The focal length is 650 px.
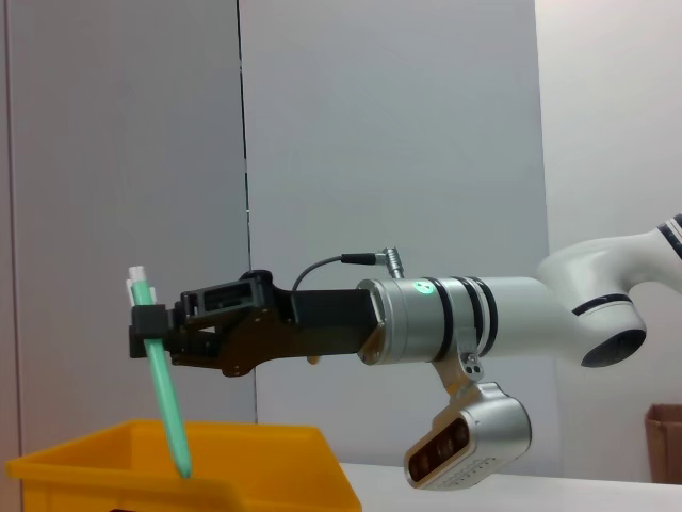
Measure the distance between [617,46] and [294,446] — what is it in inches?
95.14

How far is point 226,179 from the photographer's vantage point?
2.886 ft

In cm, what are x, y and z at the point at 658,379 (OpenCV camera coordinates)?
(124.4, 46.5, 252.0)

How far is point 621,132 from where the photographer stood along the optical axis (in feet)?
8.076

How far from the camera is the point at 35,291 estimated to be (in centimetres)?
56.3

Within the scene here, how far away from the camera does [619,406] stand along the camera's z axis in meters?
2.540

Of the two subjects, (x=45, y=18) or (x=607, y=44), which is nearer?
(x=45, y=18)

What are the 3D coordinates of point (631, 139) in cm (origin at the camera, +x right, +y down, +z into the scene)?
(111.2, -44.6, 245.2)

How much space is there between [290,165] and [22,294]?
17.48 inches

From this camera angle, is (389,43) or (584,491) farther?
(389,43)

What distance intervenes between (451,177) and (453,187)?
13 millimetres

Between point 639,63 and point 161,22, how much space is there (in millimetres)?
2190

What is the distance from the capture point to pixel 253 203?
0.928 meters

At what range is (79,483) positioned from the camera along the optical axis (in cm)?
44.1

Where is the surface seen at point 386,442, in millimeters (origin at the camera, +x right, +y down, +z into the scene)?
(70, 245, 867)

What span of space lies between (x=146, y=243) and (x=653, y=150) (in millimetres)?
2249

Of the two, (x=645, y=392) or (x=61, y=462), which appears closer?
(x=61, y=462)

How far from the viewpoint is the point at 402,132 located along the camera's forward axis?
86.7 centimetres

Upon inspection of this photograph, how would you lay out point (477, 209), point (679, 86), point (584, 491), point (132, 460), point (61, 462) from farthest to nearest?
point (679, 86)
point (477, 209)
point (584, 491)
point (132, 460)
point (61, 462)

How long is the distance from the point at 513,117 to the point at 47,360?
604 millimetres

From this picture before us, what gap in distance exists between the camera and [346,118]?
89.0 centimetres

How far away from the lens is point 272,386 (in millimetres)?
916

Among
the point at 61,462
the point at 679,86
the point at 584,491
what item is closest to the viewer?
the point at 61,462
